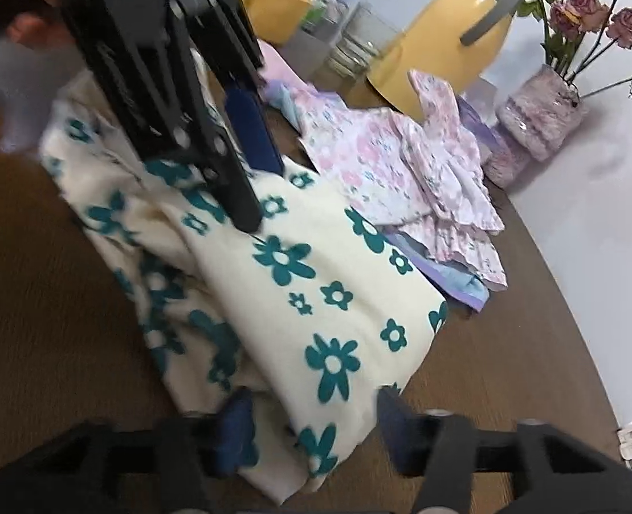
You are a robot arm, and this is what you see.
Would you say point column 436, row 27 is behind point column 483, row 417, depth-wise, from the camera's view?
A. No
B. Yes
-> B
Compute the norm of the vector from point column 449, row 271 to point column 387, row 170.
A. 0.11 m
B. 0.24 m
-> A
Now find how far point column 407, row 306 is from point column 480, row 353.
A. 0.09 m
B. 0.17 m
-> B
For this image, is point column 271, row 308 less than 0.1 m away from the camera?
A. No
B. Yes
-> A
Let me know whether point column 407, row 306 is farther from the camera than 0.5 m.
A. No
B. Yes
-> A
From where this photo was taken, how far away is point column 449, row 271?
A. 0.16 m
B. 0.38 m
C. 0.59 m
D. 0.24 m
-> B
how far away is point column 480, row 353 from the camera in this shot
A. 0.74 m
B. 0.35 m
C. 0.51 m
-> B
